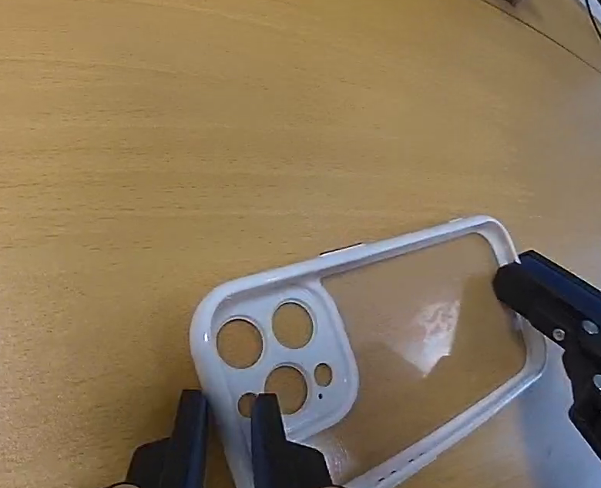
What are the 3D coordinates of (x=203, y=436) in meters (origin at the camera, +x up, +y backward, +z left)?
(-0.043, -0.100, 0.021)

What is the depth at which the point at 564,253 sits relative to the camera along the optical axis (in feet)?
0.836

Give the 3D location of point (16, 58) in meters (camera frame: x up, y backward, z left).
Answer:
(0.072, -0.145, 0.102)

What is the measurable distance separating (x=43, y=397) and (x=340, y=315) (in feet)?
0.325

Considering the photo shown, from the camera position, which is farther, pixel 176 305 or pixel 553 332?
pixel 553 332

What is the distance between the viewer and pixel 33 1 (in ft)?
0.514

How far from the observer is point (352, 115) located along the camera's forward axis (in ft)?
0.681

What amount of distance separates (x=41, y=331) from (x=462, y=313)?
15.8cm

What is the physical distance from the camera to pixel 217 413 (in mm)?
127

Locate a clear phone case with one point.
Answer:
[388,355]

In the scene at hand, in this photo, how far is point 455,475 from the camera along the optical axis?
6.45 inches

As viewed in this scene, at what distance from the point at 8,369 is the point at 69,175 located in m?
0.065

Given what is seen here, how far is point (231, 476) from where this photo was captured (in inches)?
4.93

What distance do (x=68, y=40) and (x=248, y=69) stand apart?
0.075 metres

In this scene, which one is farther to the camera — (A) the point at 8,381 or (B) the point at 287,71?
(B) the point at 287,71

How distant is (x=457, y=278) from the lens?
19.4cm

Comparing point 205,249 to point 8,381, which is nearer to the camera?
point 8,381

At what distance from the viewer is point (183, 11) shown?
187mm
